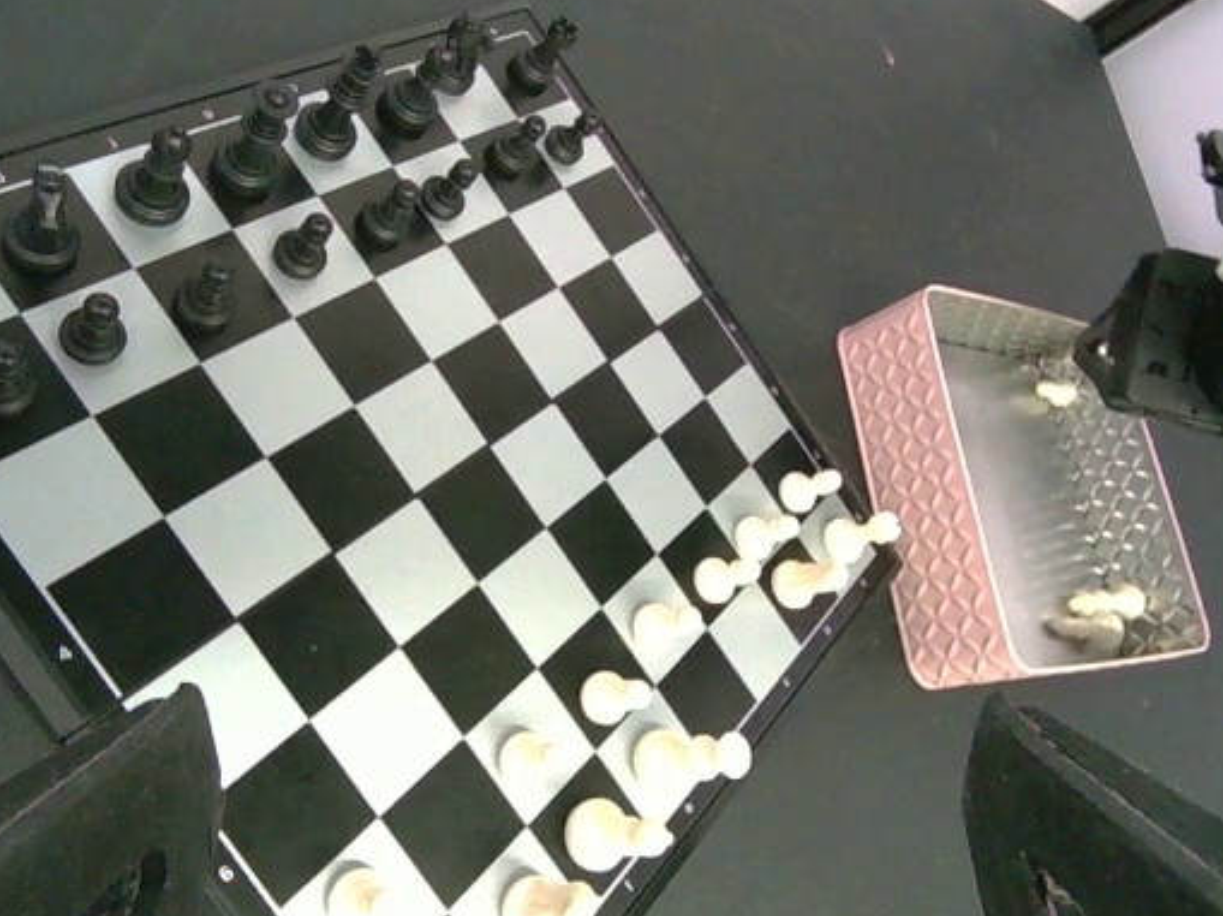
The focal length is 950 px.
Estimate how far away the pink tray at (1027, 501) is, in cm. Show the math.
True span ~ 18.8 cm
Edge pixels: (981, 295), (1063, 671)
Span in the image = sqrt((1063 - 981)**2 + (671 - 295)**2) = 385 px
Depth = focal length * true span / span in the image = 950 * 18.8 / 385 = 46.4 cm
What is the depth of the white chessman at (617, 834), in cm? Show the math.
True span ~ 1.9 cm
Edge pixels: (600, 871), (628, 812)
Span in the image = sqrt((628 - 600)**2 + (871 - 812)**2) = 65 px
Depth = focal length * true span / span in the image = 950 * 1.9 / 65 = 27.8 cm
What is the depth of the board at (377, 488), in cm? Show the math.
True span ~ 28.0 cm
Edge pixels: (111, 116), (662, 886)
Span in the image = sqrt((662 - 111)**2 + (886 - 116)**2) = 947 px
Depth = focal length * true span / span in the image = 950 * 28.0 / 947 = 28.1 cm
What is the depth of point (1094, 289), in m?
0.62
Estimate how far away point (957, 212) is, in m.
0.55
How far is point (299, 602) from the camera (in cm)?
25.3
